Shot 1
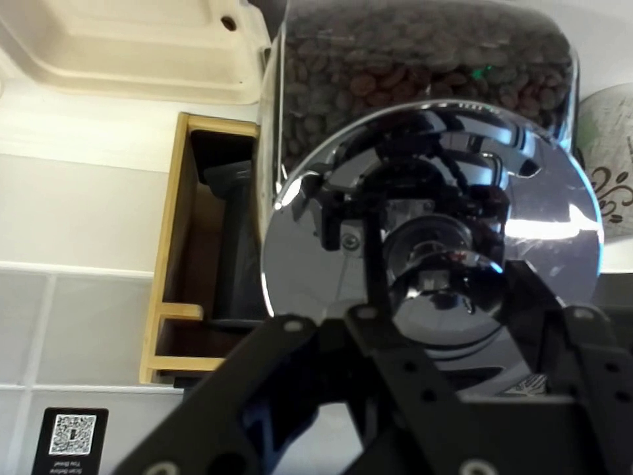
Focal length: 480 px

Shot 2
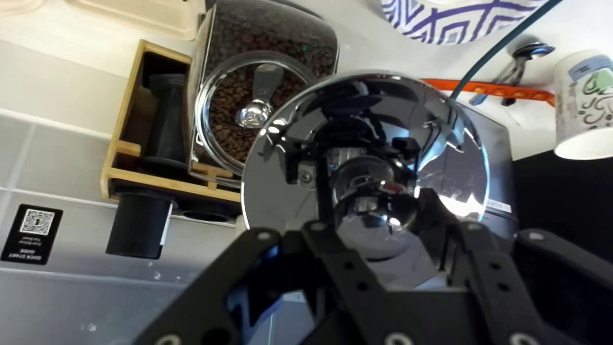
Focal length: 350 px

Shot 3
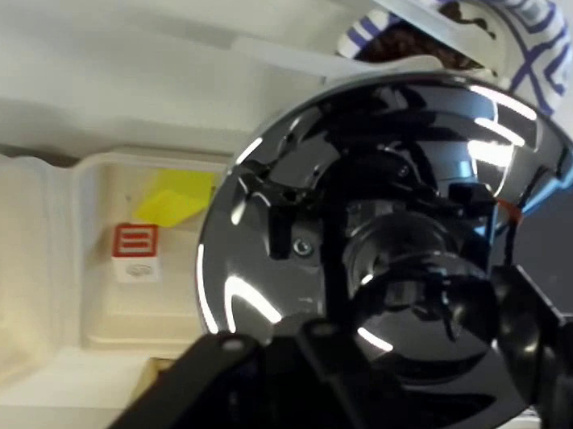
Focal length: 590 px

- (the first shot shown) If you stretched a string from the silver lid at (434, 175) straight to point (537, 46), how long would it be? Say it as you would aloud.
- Three inches
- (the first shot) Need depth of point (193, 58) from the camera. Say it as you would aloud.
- Twelve inches
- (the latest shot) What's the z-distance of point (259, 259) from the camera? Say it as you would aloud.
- Seven inches
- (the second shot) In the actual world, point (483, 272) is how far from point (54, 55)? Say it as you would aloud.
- Twenty-four inches
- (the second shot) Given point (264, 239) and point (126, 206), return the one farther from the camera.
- Point (126, 206)
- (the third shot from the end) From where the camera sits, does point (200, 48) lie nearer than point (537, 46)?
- No
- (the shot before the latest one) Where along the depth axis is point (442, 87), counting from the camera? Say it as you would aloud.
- Twenty inches
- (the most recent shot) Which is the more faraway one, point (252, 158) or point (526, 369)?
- Point (252, 158)
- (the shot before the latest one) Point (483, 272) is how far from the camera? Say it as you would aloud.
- Four inches
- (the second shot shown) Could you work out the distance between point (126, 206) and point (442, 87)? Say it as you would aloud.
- Eighteen inches
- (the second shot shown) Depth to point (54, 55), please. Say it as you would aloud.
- Twenty inches
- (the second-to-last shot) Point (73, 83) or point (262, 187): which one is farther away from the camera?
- Point (73, 83)
